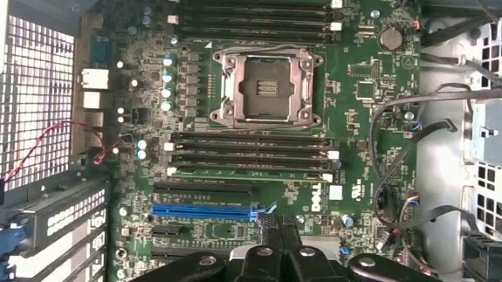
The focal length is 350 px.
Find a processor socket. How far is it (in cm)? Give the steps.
Location: (267, 81)
Edge pixels: (221, 87), (311, 89)
Size in pixels = sqrt((311 - 221)^2 + (89 - 87)^2) = 90 px
True size ≈ 8.3 cm
Distance from the camera = focal length * true size / size in pixels = 350 * 8.3 / 90 = 32.3 cm
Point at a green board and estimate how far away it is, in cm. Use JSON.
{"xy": [361, 74], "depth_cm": 32.3}
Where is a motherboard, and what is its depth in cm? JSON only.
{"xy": [248, 92], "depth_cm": 32.0}
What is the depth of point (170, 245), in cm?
32.1
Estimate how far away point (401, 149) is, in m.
0.311
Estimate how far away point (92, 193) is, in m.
0.289
